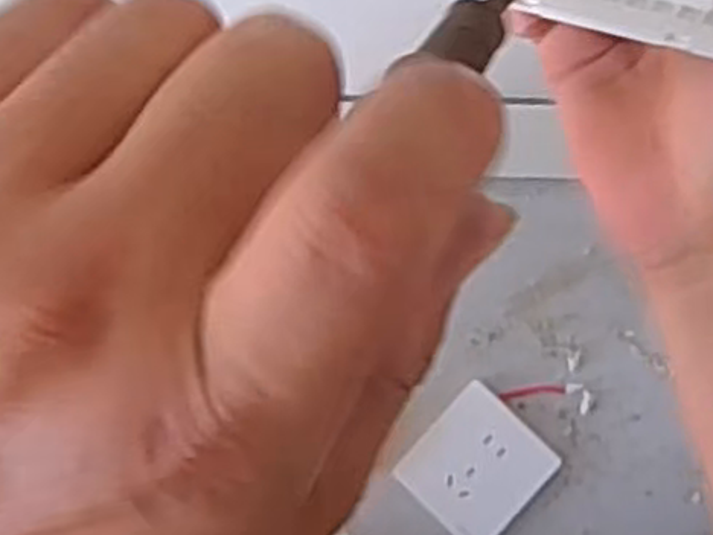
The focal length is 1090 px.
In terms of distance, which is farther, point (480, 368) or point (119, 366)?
point (480, 368)

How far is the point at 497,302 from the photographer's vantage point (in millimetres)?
762

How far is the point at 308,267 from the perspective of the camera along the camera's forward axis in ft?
0.464

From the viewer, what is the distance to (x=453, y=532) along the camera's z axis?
2.478 feet

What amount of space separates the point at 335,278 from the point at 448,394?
642 mm

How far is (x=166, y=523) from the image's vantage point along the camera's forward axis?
16.9 cm

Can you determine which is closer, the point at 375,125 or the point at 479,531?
the point at 375,125

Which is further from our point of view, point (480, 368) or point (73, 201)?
point (480, 368)

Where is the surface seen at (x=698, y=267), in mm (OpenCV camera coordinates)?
(92, 1, 285)

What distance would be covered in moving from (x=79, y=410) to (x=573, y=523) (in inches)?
24.84

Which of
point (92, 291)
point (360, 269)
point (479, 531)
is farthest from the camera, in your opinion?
point (479, 531)

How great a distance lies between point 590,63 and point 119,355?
19.3cm

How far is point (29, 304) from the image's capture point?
0.161 meters

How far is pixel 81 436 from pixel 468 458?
0.613 m

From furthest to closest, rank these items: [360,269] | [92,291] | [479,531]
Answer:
[479,531], [92,291], [360,269]

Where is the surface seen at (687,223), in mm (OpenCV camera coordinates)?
(88, -11, 281)

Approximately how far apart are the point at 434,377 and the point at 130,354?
24.63 inches

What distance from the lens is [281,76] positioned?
0.169 meters

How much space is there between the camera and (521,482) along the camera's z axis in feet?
2.450

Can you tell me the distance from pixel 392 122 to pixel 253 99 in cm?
3.0

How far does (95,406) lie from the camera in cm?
16.1

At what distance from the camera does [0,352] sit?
16.4 cm

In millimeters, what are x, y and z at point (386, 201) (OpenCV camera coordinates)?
(4, -8, 140)
